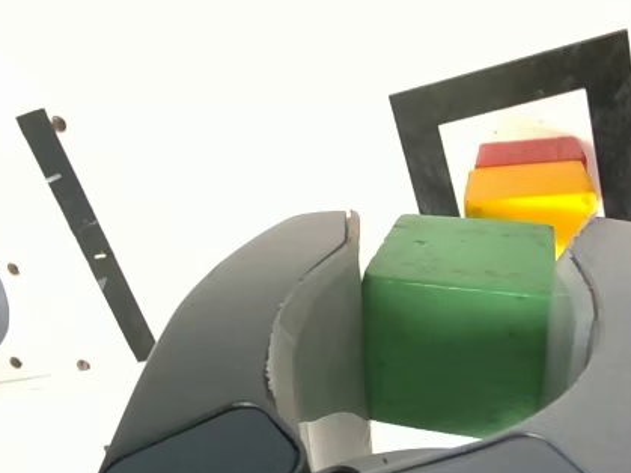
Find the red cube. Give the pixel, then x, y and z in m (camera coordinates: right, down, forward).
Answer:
(532, 154), at (0.085, -0.032, 0.227)

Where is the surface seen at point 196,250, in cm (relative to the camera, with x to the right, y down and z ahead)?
(-6.2, 0.8, 31.6)

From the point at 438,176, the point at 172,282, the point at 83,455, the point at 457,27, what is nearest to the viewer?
the point at 457,27

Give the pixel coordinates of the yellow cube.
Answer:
(532, 202)

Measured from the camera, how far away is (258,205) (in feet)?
0.970

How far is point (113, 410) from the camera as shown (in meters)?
0.379

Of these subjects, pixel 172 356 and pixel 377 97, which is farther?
pixel 377 97

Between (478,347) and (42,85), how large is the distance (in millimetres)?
276

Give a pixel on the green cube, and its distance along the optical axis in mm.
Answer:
(458,320), 107 mm

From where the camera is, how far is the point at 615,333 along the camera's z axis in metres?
0.070

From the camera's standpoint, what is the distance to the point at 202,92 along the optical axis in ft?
0.930

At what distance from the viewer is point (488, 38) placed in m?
0.239

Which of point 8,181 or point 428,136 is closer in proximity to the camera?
point 428,136

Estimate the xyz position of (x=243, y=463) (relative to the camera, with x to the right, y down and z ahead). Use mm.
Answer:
(-8, 26, 66)

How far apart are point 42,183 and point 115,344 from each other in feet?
0.331

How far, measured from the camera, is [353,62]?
0.258 meters

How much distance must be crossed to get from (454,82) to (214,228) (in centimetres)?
13.9

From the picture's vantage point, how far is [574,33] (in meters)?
0.228

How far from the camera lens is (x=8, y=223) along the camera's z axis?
0.347m

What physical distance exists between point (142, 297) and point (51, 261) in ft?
0.189
